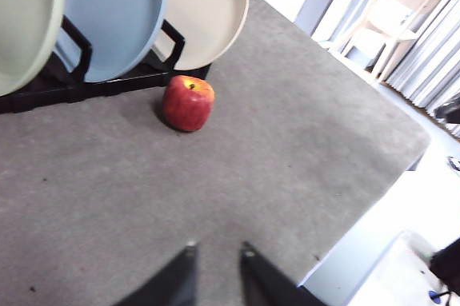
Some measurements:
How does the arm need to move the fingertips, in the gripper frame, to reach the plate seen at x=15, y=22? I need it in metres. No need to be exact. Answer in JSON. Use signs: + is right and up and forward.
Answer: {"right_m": -0.23, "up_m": 0.10, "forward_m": 0.33}
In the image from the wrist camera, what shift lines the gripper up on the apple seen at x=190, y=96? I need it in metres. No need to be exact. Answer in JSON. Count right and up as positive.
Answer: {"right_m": -0.04, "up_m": 0.01}
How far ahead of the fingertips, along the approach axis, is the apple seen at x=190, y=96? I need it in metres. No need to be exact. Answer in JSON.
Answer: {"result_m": 0.38}
